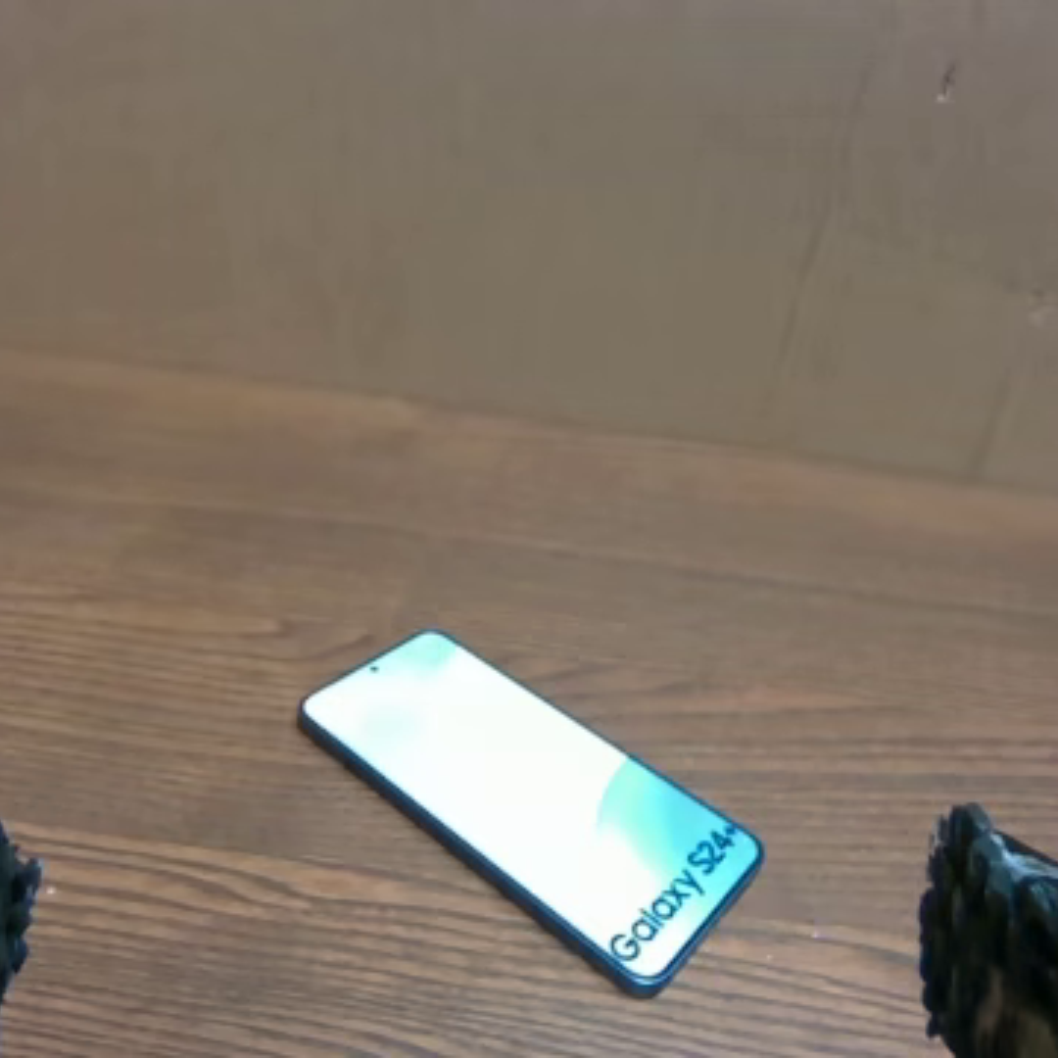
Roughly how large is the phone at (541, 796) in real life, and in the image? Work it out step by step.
Real size ≈ 15.7 cm
Endpoints: (372, 662), (711, 930)
Size in the image = √((711 - 372)² + (930 - 662)²) = 432 px
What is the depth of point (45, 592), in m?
0.40
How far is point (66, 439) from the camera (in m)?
0.52
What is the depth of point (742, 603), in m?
0.46
